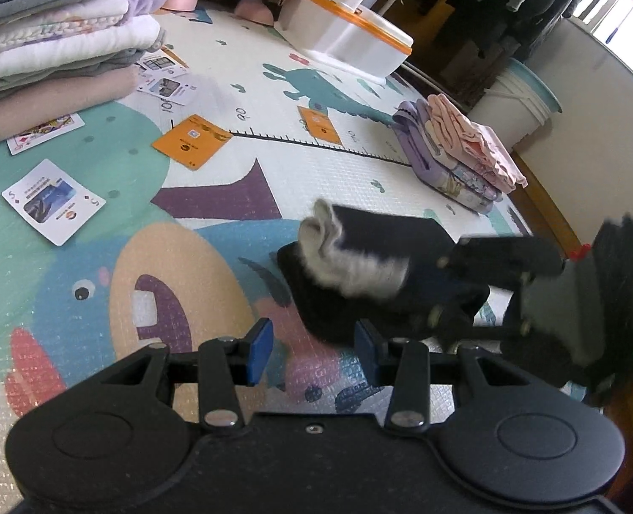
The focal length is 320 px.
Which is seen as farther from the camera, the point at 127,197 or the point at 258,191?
the point at 258,191

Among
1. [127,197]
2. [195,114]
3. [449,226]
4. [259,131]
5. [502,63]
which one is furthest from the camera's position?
[502,63]

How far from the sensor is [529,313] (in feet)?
0.521

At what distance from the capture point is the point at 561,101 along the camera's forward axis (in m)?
1.126

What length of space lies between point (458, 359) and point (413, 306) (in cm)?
10.6

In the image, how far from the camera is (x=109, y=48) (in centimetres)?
18.5

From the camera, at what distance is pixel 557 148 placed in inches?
47.65

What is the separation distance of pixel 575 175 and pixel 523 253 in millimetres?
1582

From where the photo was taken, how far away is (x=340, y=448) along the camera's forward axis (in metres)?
0.053

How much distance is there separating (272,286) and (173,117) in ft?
0.741

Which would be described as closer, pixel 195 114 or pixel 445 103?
pixel 195 114

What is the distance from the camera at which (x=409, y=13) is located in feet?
3.708

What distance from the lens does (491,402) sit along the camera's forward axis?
6.0 centimetres

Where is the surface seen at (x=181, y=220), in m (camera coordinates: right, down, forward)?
(-0.110, -0.030, 0.238)

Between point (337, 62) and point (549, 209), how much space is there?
1.317m

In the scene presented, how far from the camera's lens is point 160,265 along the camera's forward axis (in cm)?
20.8

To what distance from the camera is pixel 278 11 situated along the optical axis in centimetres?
70.8

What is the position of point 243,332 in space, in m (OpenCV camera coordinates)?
(-0.052, 0.054, 0.215)

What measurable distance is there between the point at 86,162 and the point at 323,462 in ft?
0.950

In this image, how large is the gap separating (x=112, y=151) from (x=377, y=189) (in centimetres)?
34.0

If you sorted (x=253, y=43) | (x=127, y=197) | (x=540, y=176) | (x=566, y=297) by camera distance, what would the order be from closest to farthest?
(x=566, y=297), (x=127, y=197), (x=253, y=43), (x=540, y=176)

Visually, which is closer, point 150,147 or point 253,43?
point 150,147

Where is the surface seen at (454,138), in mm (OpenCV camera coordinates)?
(238, -205, 479)
